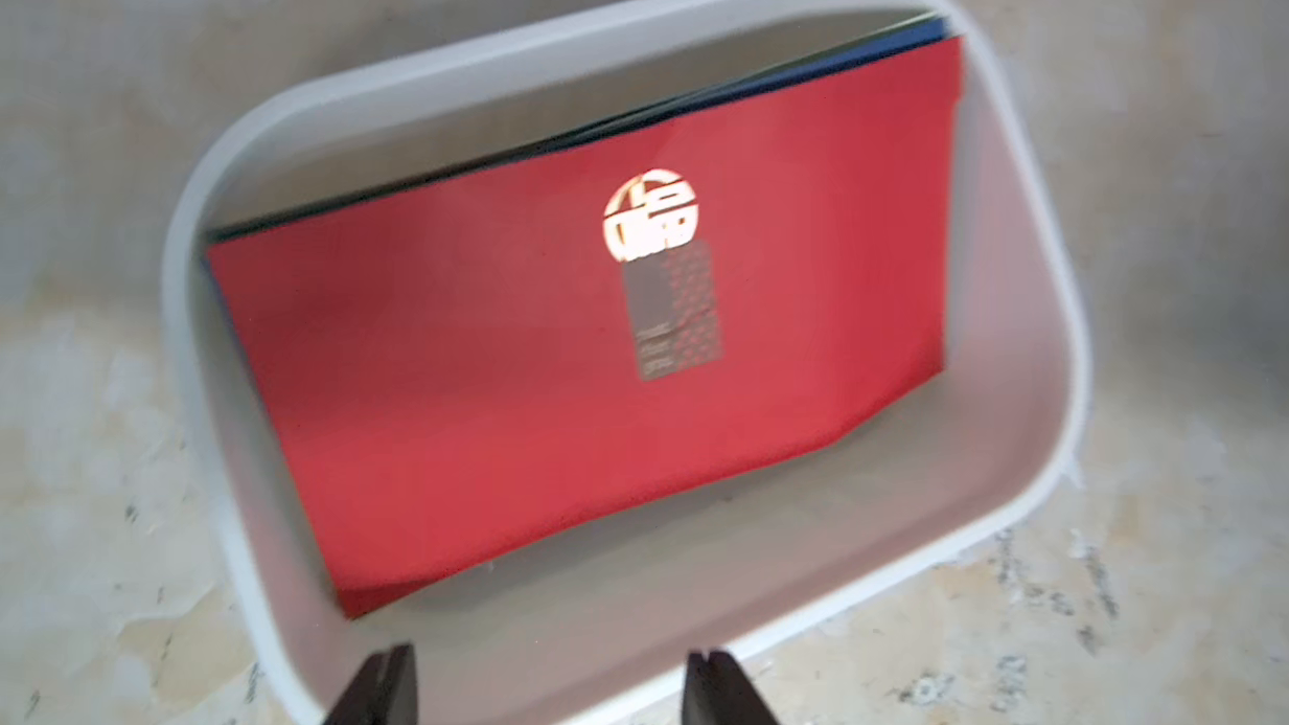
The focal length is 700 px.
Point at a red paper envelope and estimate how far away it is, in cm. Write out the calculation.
Pixel: (541, 340)
Endpoints: (276, 432), (948, 187)
Span in pixels = √((948 - 276)² + (432 - 187)²) = 715 px
Physical span ≈ 20.7 cm
Distance = focal length · physical span / span in pixels = 700 · 20.7 / 715 = 20.3 cm
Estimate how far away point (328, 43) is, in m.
0.245
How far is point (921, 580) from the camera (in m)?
0.266
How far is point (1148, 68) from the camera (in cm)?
31.9
